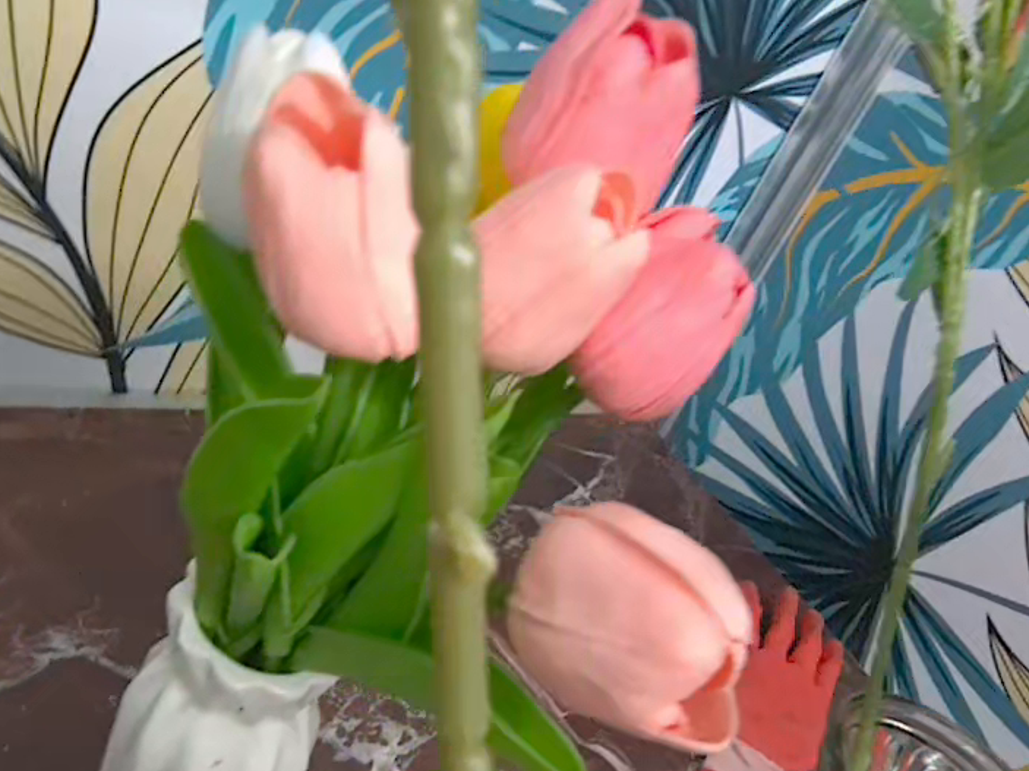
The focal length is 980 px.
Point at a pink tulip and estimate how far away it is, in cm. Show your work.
Pixel: (634, 623)
Edge pixels: (603, 720), (672, 529)
Apparent span = √((672 − 603)² + (720 − 529)²) = 203 px
Actual span ≈ 3.3 cm
Distance from the camera = focal length × actual span / apparent span = 980 × 3.3 / 203 = 15.9 cm
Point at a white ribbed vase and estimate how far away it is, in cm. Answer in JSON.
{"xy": [214, 727], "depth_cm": 27.8}
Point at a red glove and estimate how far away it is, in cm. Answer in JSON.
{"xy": [770, 758], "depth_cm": 63.5}
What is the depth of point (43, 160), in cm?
53.2
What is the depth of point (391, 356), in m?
0.179
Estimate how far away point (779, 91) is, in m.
0.817
